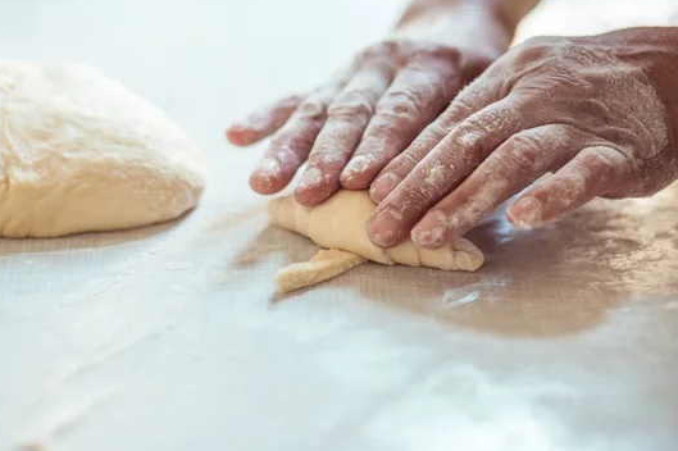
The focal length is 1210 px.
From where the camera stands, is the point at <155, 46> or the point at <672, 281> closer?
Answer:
The point at <672, 281>
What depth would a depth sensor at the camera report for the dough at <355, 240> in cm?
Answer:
57.4 cm
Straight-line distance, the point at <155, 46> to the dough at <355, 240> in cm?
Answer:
30.1 cm
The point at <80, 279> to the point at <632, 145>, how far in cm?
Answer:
26.8 cm
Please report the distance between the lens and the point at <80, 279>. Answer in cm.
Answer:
57.2 cm
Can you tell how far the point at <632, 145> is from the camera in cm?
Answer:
56.6 cm
